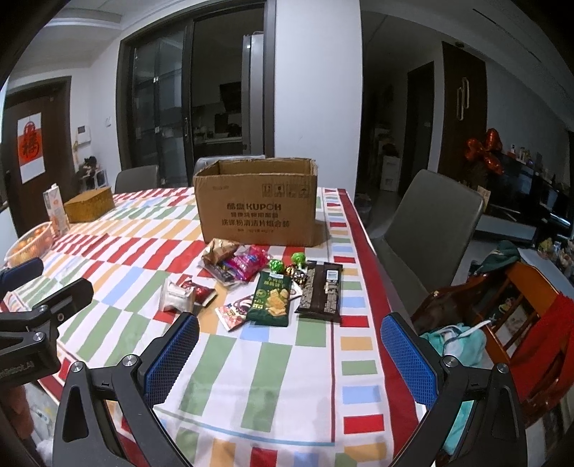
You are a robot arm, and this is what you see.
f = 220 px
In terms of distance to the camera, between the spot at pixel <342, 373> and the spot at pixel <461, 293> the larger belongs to the spot at pixel <461, 293>.
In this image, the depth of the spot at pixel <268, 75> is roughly 118 cm.
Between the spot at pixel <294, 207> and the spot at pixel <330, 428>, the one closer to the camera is the spot at pixel <330, 428>.
